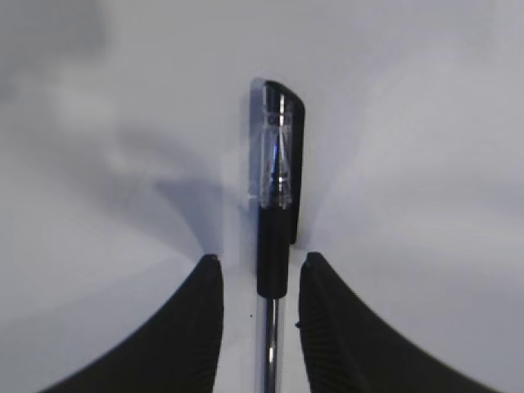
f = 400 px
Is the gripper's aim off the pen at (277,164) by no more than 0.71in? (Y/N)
N
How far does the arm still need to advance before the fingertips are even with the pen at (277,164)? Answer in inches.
0.5in
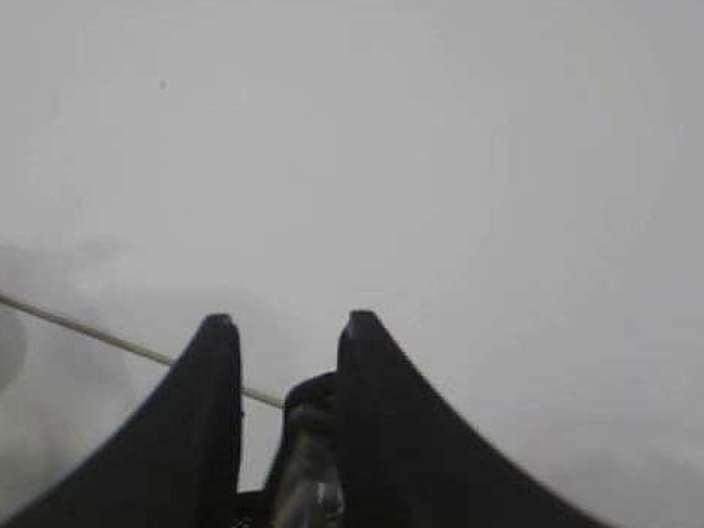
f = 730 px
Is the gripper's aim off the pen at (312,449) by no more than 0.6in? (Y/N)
N
